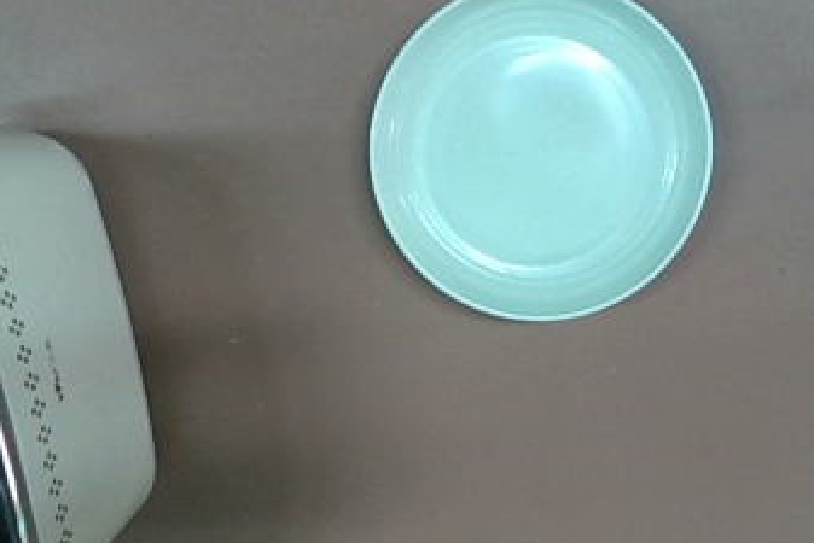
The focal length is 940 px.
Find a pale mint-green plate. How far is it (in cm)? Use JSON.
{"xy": [539, 129], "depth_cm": 55.9}
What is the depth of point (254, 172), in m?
0.570
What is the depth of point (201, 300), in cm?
58.1
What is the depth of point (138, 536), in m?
0.604
